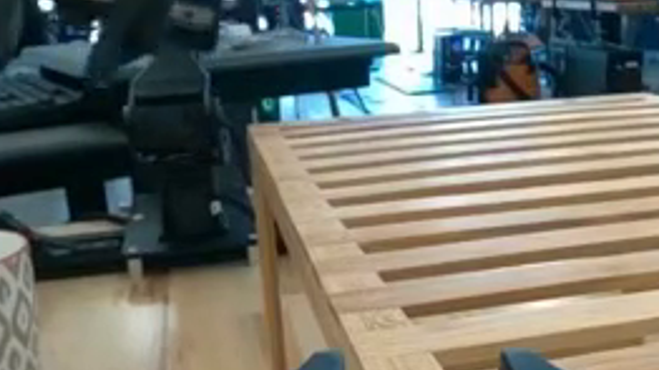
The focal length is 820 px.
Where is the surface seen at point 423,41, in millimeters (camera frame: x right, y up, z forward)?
(593, 885, 5131)

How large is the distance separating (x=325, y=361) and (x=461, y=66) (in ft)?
16.85

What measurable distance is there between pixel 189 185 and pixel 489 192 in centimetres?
49.9

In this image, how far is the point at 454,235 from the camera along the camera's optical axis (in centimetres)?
25.5

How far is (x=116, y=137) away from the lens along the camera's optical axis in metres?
1.06

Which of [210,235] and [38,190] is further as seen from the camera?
[38,190]

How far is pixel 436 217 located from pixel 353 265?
5.5 cm

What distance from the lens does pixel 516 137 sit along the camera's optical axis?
1.314ft

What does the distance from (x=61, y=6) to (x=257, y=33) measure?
781 millimetres

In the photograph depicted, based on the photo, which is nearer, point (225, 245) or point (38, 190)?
point (225, 245)

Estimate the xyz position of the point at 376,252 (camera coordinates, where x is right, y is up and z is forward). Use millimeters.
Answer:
(14, -21, 241)

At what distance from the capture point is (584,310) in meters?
0.19

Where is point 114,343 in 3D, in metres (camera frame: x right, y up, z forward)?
(-0.159, -0.118, 0.598)

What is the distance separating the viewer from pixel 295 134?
0.43m

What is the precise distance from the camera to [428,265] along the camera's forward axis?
22.8 centimetres

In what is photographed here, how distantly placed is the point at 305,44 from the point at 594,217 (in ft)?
3.35

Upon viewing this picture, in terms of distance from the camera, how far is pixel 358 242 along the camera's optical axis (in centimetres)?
25.2

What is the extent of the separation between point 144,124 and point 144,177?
0.07m

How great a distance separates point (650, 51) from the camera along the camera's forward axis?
4.84 m

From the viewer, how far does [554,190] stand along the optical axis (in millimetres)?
296
